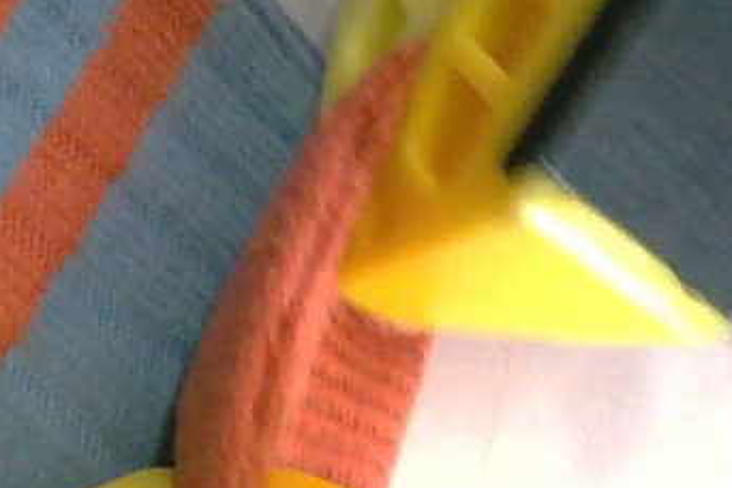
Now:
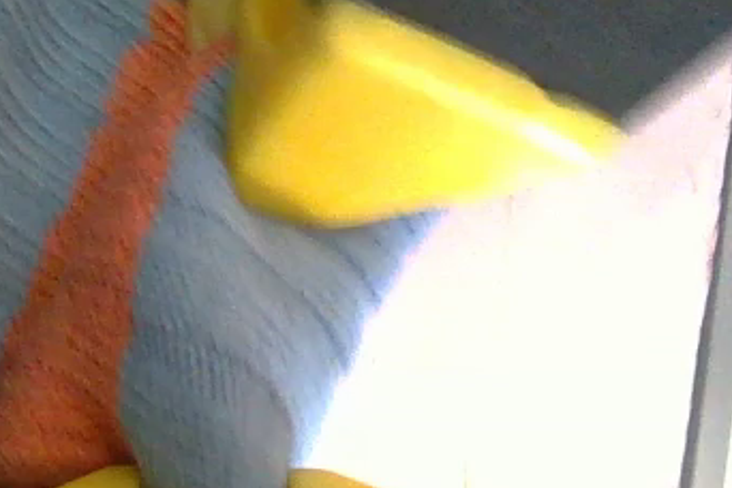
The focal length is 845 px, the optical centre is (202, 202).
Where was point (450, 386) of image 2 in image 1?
out of view
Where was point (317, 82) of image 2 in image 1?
moved
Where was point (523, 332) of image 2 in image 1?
[527, 456]
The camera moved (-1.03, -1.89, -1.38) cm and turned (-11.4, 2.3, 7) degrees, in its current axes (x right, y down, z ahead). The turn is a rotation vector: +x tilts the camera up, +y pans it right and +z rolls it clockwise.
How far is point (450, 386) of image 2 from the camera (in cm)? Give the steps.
In image 1: out of view, so can't triangulate
Estimated depth ≈ 15.6 cm
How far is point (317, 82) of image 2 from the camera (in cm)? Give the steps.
In image 1: it moved, so can't triangulate
Estimated depth ≈ 7.7 cm
